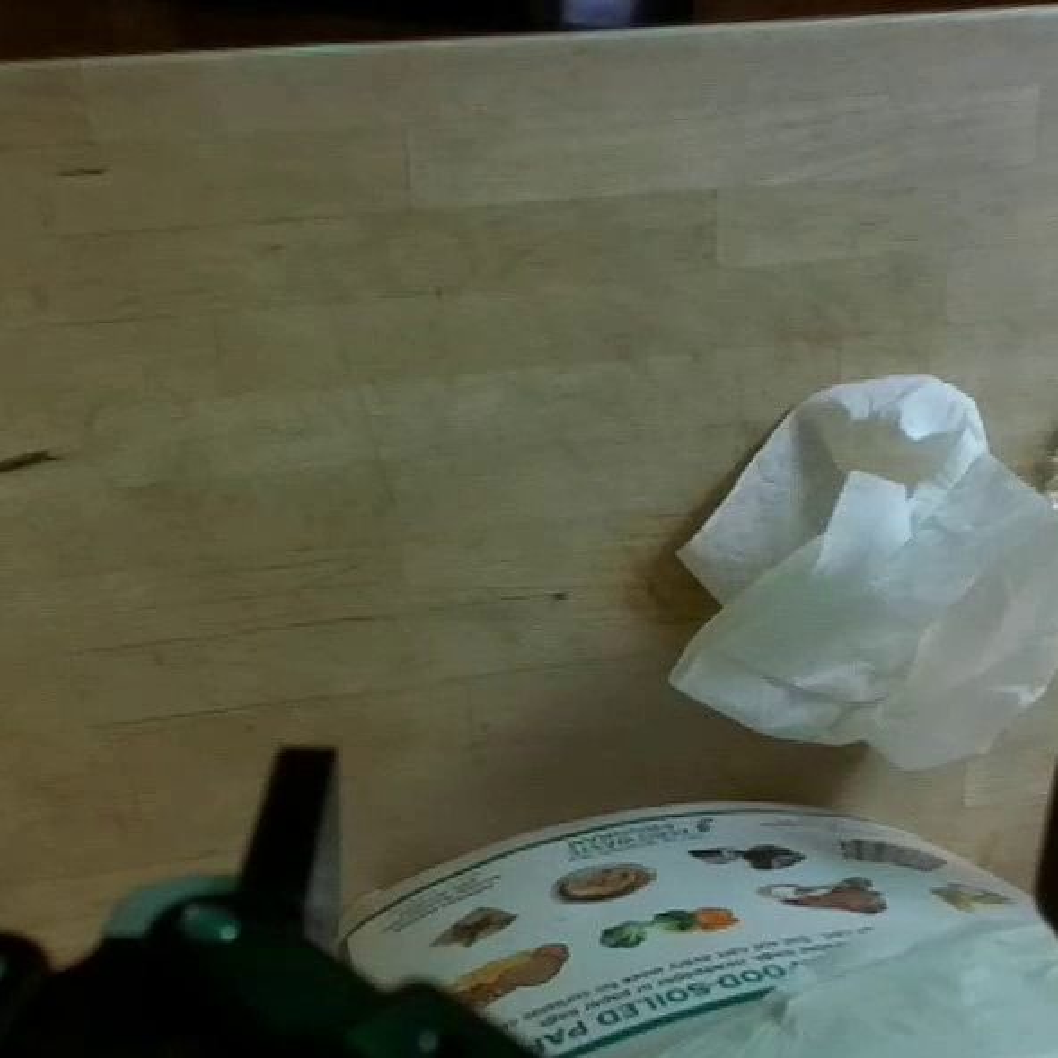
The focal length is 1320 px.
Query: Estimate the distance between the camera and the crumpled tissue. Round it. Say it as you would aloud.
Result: thirty-eight centimetres
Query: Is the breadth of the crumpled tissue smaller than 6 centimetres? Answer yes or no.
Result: no
